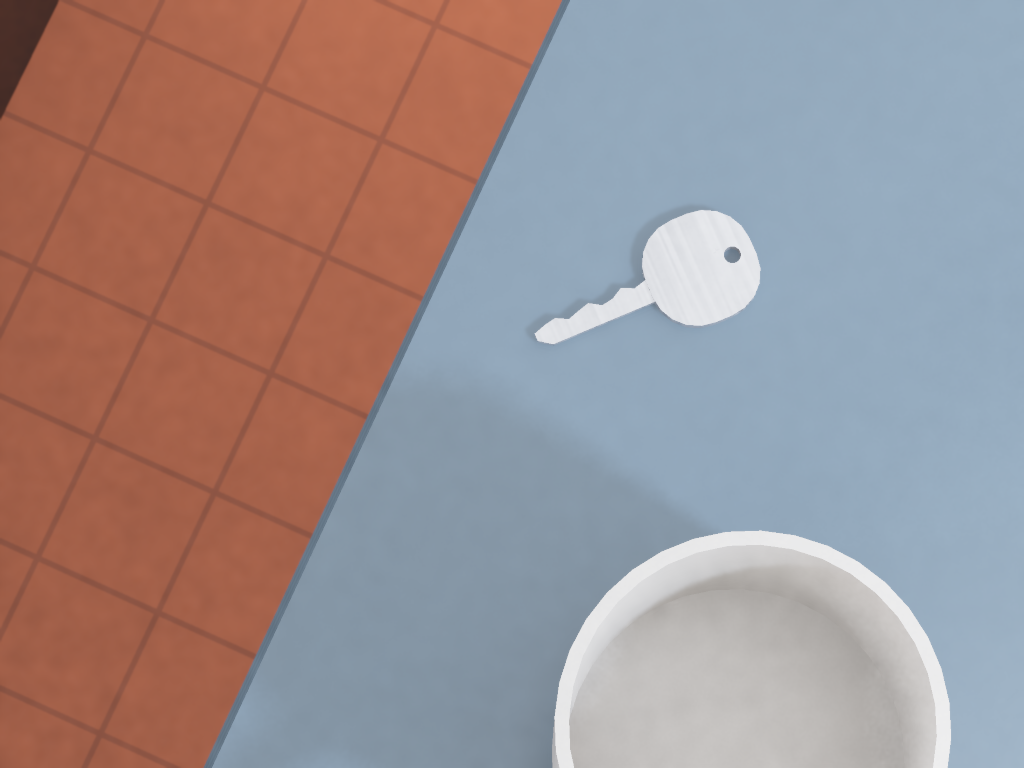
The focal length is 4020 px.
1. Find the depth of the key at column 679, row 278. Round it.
Close to 93 centimetres.
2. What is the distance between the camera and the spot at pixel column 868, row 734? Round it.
Maybe 91 centimetres.
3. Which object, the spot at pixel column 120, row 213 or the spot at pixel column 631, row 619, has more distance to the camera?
I'd go with the spot at pixel column 120, row 213.
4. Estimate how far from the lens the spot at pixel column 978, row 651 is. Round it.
Looks like 92 centimetres.
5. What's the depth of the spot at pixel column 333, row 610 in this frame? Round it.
Roughly 92 centimetres from the viewpoint.
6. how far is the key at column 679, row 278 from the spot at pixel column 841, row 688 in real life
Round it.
About 10 centimetres apart.
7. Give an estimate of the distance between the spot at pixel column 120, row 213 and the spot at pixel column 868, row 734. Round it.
82 centimetres or so.
